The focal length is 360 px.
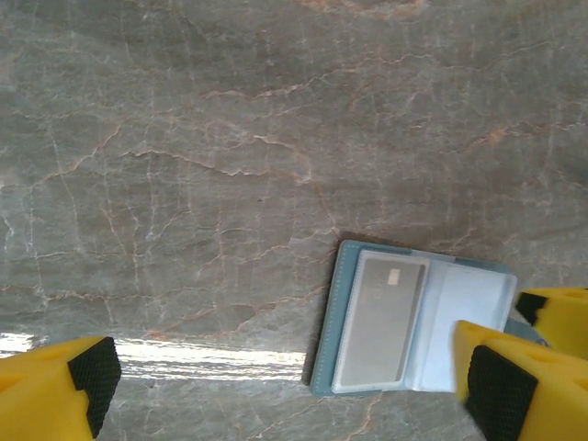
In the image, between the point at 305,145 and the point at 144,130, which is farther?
the point at 305,145

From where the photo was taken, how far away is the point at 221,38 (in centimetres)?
19.0

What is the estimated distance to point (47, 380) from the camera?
0.227 feet

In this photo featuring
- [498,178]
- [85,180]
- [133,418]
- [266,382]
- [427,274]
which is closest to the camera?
[85,180]

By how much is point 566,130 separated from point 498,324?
0.558 ft

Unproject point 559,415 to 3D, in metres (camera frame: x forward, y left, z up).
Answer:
(0.065, -0.049, -0.035)

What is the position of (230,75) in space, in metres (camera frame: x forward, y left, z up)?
(0.195, 0.032, 0.079)

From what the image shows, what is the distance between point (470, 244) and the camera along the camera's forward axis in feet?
0.901

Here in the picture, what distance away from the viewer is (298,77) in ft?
0.683

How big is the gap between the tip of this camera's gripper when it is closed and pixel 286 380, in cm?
15.5

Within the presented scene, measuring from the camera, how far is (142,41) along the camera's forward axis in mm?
177

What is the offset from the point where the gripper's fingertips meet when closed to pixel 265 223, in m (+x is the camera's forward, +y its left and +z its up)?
(0.120, 0.015, 0.033)

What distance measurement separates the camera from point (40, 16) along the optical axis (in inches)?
6.37

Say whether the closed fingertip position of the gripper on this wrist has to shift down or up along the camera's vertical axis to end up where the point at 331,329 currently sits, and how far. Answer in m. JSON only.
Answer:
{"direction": "down", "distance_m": 0.035}

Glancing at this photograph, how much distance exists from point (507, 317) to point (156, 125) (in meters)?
0.302

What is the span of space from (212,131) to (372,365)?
18.1cm

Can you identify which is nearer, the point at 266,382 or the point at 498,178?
the point at 266,382

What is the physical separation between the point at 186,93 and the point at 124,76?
0.030m

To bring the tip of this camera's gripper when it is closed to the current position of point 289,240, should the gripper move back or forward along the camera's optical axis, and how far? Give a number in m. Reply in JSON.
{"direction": "forward", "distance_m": 0.127}

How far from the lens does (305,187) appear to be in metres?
0.219

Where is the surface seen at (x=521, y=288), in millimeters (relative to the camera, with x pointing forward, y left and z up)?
(302, -196, -57)

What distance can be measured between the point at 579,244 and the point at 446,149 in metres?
0.180

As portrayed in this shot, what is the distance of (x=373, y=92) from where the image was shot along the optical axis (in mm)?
227

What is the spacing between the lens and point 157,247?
193mm

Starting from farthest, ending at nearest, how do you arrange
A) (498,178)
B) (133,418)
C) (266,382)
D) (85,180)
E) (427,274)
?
(498,178), (427,274), (266,382), (133,418), (85,180)

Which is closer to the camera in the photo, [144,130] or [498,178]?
[144,130]

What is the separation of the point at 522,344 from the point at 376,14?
20.7 cm
